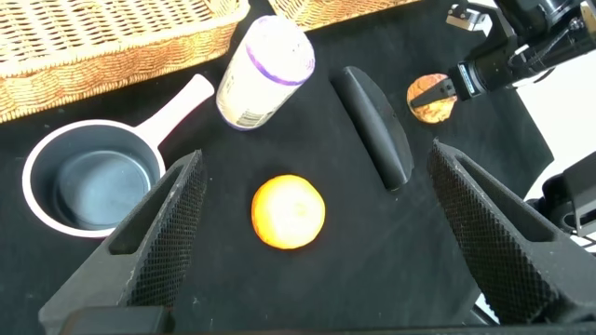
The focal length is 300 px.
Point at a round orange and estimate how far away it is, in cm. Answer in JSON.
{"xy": [290, 213], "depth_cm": 28.5}
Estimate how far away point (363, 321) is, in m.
0.338
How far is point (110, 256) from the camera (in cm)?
7.2
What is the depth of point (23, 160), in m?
0.241
